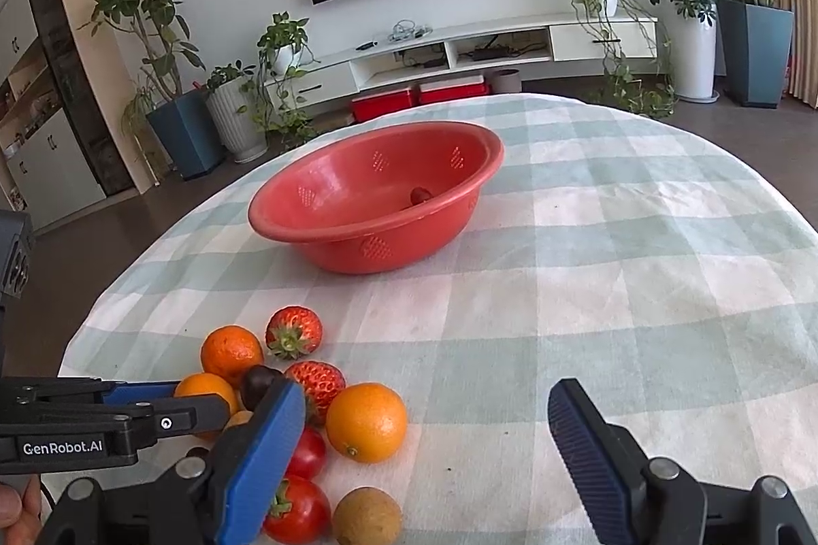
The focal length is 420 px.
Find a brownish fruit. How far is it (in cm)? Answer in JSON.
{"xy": [367, 520], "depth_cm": 13.6}
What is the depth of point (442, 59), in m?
2.038
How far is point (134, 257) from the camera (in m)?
1.770
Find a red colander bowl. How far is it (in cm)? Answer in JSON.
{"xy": [340, 201], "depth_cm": 37.6}
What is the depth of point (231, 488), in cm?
6.7
